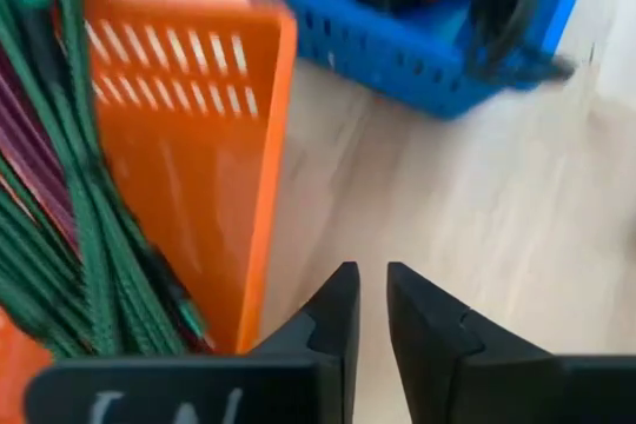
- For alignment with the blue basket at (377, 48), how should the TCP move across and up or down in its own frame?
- Go 0.1 inches to the right and 2.5 inches up.
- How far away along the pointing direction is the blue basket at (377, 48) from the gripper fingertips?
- 1.7 inches in the pointing direction.
